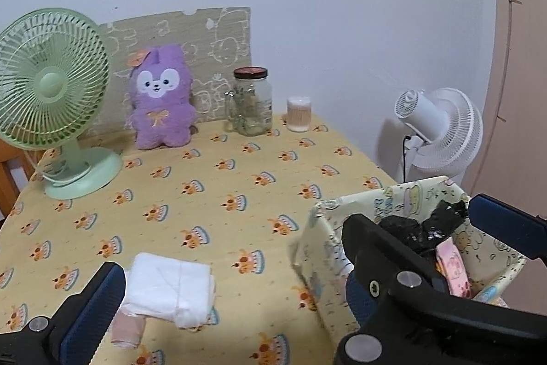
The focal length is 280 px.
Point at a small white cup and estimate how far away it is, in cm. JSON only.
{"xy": [298, 114], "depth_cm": 59.9}
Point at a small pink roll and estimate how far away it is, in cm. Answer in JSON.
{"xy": [128, 333], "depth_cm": 24.4}
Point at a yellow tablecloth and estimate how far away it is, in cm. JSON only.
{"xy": [194, 214], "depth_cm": 40.1}
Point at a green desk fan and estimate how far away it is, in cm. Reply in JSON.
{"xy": [47, 90], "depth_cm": 30.9}
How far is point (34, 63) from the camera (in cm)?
29.1
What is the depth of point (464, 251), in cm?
23.8
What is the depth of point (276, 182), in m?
0.454
